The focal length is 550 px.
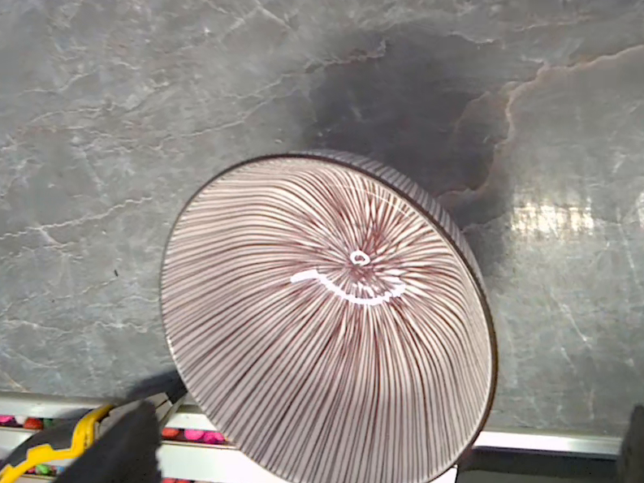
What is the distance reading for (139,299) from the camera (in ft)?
0.95

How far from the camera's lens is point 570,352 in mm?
215

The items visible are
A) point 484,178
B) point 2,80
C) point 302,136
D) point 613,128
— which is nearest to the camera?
point 613,128

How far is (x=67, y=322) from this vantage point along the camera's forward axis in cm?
31.4

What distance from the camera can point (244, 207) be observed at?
0.19 m

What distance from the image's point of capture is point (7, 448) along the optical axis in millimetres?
379

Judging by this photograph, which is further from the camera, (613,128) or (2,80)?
(2,80)

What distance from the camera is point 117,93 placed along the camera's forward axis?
0.25 meters

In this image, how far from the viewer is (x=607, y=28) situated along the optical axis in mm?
163

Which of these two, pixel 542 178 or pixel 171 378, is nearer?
pixel 542 178

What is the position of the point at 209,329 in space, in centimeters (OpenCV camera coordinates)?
(-3.8, 2.7, 20.8)

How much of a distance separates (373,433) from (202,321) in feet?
0.23

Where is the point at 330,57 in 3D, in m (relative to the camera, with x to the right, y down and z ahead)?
(0.004, -0.067, 0.204)

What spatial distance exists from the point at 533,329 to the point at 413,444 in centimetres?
6.3

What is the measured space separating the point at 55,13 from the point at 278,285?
15.0 cm

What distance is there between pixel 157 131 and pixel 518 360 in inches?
6.99

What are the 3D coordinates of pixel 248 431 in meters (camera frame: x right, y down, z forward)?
(-0.024, 0.060, 0.215)

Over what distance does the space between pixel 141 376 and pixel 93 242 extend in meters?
0.07

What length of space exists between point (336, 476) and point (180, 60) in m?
0.16

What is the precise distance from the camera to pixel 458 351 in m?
0.19

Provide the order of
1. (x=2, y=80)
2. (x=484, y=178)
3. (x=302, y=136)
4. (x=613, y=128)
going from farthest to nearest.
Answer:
(x=2, y=80) > (x=302, y=136) > (x=484, y=178) > (x=613, y=128)

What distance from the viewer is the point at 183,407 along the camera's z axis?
311 millimetres

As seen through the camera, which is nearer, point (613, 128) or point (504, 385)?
point (613, 128)
